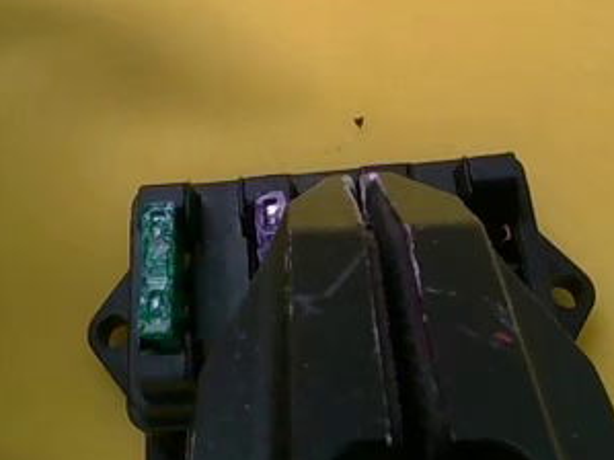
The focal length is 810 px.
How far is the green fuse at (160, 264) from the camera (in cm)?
12.8
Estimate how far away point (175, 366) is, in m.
0.119
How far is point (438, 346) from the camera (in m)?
0.064
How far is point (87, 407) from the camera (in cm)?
13.7
